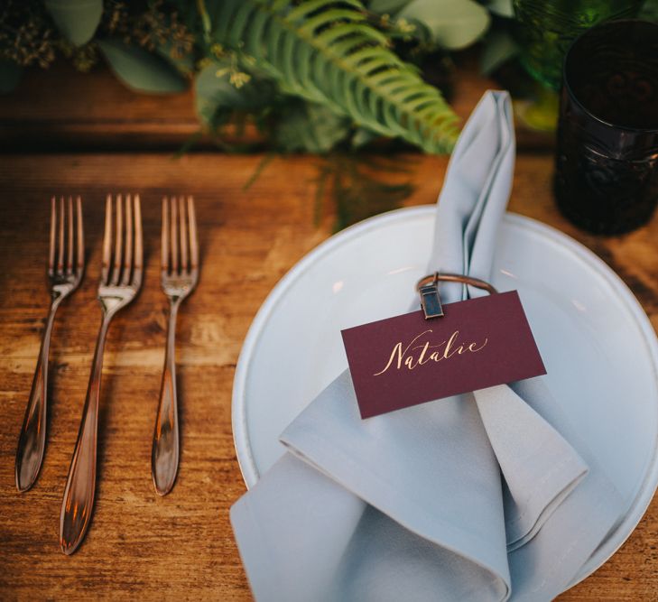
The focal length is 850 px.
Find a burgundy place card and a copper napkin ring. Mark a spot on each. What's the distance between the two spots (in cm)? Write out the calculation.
Burgundy place card: pixel (441, 354), depth ≈ 41.1 cm
Copper napkin ring: pixel (432, 291), depth ≈ 41.6 cm
Difference across the image ≈ 3.1 cm
Depth difference = 41.6 - 41.1 = 0.5 cm
Distance = sqrt(difference across the image^2 + depth difference^2) = sqrt(3.1^2 + 0.5^2) = 3.1 cm
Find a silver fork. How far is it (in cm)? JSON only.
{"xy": [111, 301], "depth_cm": 52.2}
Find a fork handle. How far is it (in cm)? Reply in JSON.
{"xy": [83, 459], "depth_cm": 46.5}
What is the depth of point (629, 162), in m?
0.449
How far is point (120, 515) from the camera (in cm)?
46.6
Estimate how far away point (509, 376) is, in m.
0.405
